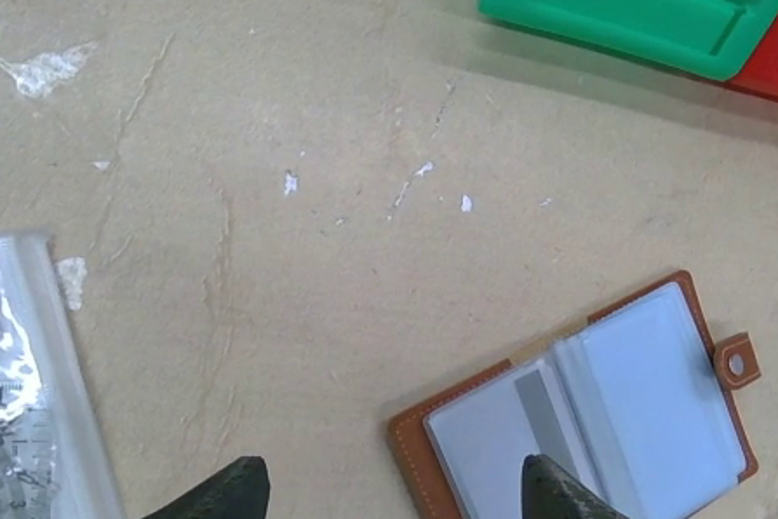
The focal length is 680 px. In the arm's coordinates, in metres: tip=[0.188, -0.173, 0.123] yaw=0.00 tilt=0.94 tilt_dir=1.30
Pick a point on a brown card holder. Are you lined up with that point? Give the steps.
Brown card holder: at (731, 356)
Going straight down, the gripper lands at: (301, 443)
Offset right in the image ~ 0.184 m
Offset up in the image ~ 0.036 m
Image right, in the arm's axes = (cos(yaw), sin(yaw)) = (cos(0.00), sin(0.00)) = (1.000, 0.000)
Image up, in the arm's axes = (-sin(yaw), cos(yaw)) = (0.000, 1.000)
Move = offset right * image right + offset up * image up = 0.184 * (1.000, 0.000) + 0.036 * (0.000, 1.000) = (0.184, 0.036) m
Target = tip + move = (0.188, -0.173) + (0.184, 0.036) = (0.372, -0.137) m
Length of the move = sqrt(0.184**2 + 0.036**2) = 0.187 m
Lined up (within 0.02 m)? 0.187 >= 0.02, so no
